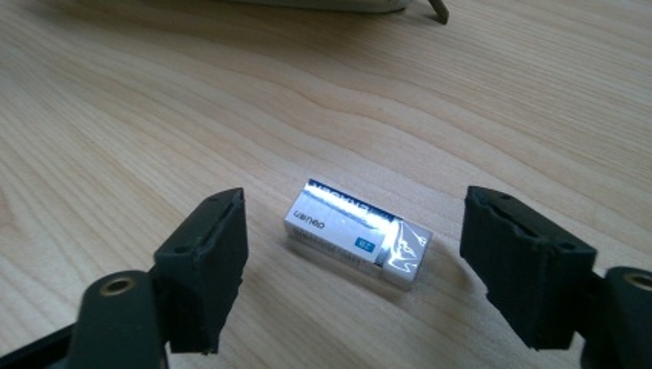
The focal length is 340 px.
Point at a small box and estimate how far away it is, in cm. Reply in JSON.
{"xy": [335, 223], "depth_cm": 10.4}
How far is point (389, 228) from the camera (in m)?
0.10
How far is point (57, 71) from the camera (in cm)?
15.7
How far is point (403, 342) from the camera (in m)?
0.10
